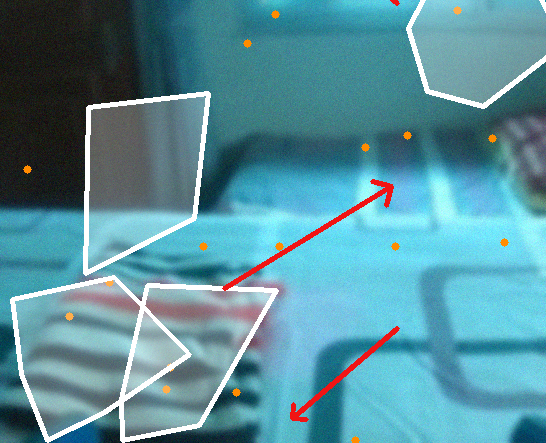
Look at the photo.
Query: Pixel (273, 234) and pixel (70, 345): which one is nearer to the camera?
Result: pixel (70, 345)
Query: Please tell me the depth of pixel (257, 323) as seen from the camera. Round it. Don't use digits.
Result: twenty-two inches
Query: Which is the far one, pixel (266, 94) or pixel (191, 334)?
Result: pixel (266, 94)
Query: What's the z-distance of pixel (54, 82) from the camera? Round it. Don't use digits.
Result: ninety-one inches
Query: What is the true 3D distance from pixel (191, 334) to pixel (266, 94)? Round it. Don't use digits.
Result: seventy inches
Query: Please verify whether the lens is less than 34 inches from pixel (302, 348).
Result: yes
